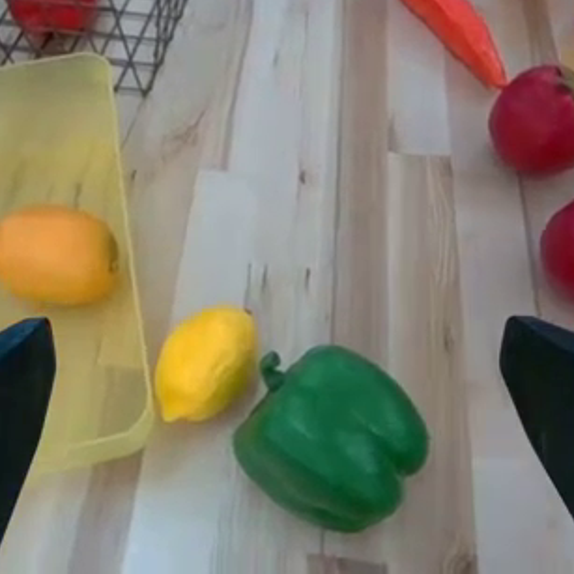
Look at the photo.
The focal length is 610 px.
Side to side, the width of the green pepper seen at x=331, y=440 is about 7.4 cm.
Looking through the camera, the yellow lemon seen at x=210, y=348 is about 31.4 cm away.
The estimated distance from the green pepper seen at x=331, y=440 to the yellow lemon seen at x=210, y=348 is 8.1 cm.
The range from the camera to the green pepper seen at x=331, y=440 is 26.3 cm.
